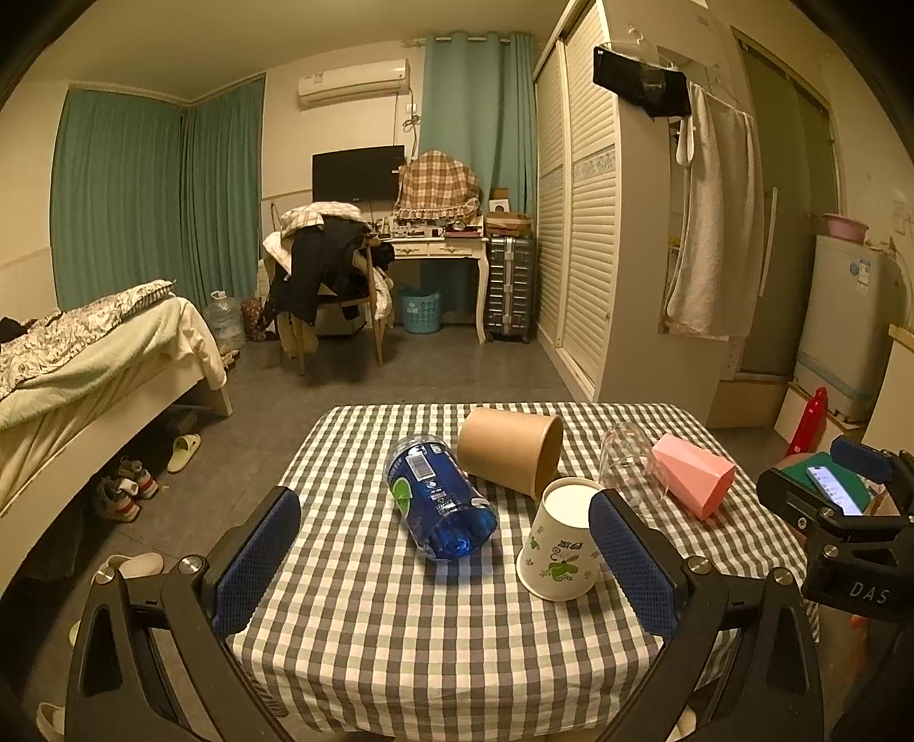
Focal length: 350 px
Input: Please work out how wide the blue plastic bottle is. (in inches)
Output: 2.5 in
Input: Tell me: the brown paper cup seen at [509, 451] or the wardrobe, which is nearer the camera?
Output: the brown paper cup
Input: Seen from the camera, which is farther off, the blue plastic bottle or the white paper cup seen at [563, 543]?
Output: the blue plastic bottle
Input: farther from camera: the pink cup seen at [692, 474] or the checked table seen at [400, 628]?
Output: the pink cup
